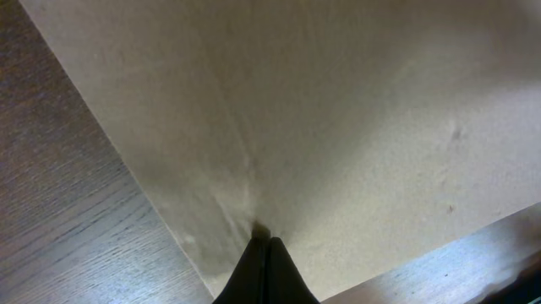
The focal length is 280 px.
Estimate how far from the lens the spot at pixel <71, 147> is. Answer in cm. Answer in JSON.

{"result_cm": 16.4}

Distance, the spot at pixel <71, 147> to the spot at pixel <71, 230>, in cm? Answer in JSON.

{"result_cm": 6.0}

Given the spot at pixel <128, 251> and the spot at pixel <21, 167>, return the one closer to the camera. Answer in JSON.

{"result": "spot at pixel <21, 167>"}

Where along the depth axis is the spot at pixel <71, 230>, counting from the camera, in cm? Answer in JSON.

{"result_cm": 18.3}

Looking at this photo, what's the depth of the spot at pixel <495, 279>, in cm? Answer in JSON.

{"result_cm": 31.9}

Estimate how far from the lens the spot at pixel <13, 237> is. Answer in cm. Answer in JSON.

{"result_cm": 17.6}

